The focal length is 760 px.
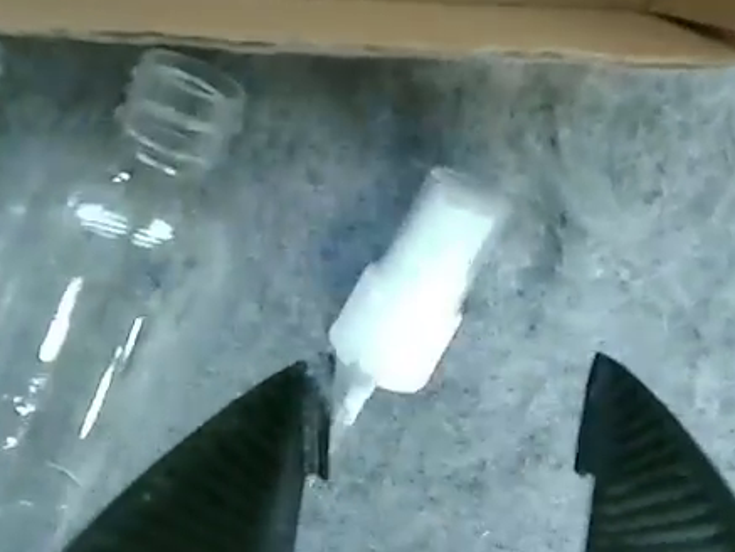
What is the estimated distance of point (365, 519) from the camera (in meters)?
0.191

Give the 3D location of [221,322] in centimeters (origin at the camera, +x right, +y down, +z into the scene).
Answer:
(-3.3, 1.0, 17.3)

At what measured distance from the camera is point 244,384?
0.587 ft

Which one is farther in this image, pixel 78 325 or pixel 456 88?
pixel 78 325

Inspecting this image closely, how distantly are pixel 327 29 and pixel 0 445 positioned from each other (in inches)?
5.41

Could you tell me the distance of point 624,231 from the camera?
0.507 feet

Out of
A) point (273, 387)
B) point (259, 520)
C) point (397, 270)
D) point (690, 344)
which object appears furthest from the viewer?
point (690, 344)

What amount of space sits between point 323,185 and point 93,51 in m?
0.052

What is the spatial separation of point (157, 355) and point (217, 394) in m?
0.016

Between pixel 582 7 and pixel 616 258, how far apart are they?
5.2 cm

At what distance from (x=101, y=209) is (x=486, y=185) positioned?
0.082 meters

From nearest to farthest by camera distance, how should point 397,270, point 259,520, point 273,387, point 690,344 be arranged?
point 259,520
point 273,387
point 397,270
point 690,344

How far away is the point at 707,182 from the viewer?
0.488ft

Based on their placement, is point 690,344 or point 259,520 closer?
point 259,520

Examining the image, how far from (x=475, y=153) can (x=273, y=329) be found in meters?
0.060

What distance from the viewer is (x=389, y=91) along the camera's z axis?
148mm

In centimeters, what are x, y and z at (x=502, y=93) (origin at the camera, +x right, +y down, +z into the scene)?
(2.6, -3.6, 14.6)

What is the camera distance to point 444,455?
0.595 ft

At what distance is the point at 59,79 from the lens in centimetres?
15.4

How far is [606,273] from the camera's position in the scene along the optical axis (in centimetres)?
15.9

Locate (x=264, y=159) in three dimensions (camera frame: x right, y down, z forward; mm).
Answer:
(-21, -24, 157)

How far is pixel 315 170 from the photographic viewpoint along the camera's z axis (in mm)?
157

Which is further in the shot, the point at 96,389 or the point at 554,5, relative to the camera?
the point at 96,389
